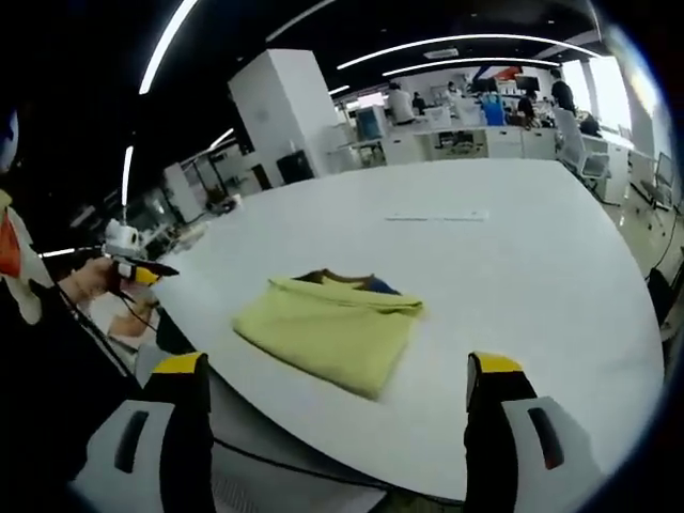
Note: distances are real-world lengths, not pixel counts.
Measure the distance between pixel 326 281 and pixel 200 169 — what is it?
6486mm

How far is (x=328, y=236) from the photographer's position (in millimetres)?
681

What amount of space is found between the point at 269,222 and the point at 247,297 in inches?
20.42

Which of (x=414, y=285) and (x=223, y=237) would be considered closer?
(x=414, y=285)

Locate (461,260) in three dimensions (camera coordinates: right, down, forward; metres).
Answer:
(0.247, 0.006, 0.408)

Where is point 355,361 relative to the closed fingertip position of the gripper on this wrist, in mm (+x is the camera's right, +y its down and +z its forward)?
(15, 101, 187)

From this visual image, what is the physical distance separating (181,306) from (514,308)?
925 millimetres

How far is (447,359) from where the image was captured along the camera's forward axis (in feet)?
0.86

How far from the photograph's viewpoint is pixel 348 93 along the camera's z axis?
5115mm

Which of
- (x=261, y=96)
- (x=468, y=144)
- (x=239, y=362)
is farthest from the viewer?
(x=468, y=144)

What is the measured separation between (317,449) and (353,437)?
50 mm

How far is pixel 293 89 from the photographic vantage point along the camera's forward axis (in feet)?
7.95

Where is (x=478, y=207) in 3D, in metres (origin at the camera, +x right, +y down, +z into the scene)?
(0.391, -0.139, 0.535)

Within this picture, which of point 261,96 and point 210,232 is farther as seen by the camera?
point 261,96

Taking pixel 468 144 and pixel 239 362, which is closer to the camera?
pixel 239 362

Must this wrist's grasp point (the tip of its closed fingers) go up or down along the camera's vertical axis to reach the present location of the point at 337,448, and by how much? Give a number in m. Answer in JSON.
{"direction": "down", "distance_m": 0.183}

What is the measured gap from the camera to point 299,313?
0.44 m

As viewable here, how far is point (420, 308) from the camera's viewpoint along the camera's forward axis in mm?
355

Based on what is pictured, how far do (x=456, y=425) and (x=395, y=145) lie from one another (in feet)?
8.36

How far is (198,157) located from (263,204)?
5584 mm

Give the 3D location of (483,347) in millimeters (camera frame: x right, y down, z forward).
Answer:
(204, 127, 251)

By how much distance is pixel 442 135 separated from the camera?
395.6 centimetres

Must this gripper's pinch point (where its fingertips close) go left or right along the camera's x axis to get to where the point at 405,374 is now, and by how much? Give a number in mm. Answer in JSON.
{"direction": "right", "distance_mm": 81}

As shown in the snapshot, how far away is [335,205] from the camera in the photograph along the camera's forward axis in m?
0.89

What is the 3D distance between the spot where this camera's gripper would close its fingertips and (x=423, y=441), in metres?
0.19

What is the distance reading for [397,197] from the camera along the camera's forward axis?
0.76m

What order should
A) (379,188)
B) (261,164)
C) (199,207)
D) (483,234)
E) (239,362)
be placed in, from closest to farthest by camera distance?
(239,362)
(483,234)
(379,188)
(261,164)
(199,207)
